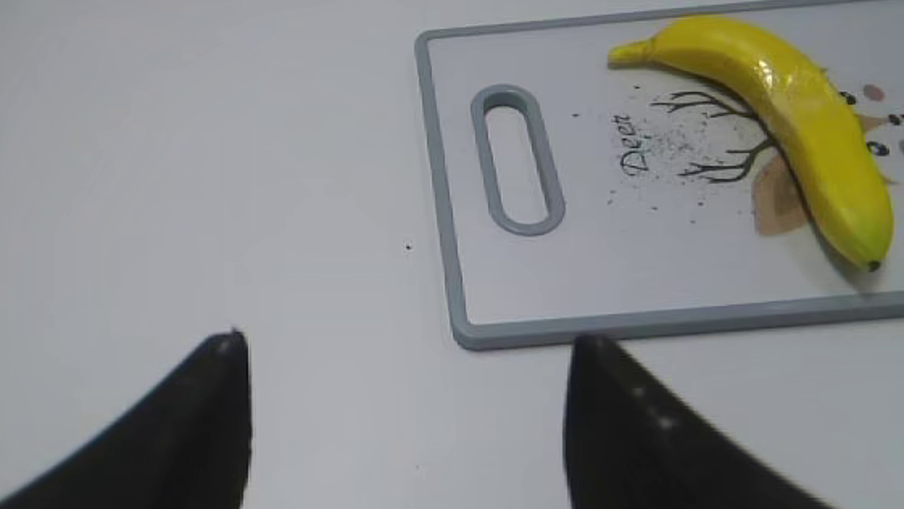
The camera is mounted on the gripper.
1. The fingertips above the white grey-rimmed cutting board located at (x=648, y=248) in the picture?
No.
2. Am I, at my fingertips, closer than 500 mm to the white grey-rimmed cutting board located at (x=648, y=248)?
yes
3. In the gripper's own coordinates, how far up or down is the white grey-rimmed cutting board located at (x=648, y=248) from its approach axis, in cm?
Shift 10 cm down.
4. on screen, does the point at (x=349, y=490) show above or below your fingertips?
In the photo, the point at (x=349, y=490) is below the fingertips.
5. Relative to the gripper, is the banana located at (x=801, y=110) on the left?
no
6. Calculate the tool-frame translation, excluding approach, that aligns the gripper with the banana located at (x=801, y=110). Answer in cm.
It's 21 cm right and 4 cm down.
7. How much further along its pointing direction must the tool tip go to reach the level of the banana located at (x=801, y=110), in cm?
Estimated 30 cm.
